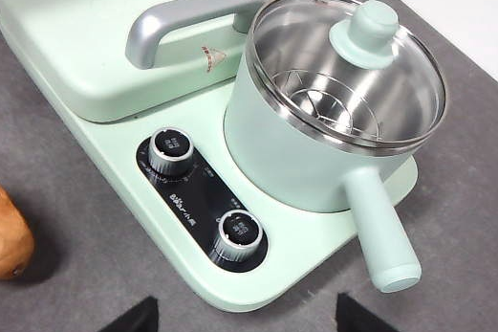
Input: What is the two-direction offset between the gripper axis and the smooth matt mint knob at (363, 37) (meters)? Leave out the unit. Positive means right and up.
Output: [+0.078, +0.072]
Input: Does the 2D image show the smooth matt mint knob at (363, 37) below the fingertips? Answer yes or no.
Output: No.
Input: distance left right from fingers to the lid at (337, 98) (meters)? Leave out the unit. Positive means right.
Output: +0.080
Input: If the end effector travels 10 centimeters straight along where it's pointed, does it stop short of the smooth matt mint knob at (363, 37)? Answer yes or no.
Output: Yes.
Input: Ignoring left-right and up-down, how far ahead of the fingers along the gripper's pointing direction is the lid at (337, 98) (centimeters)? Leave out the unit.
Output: 28.4
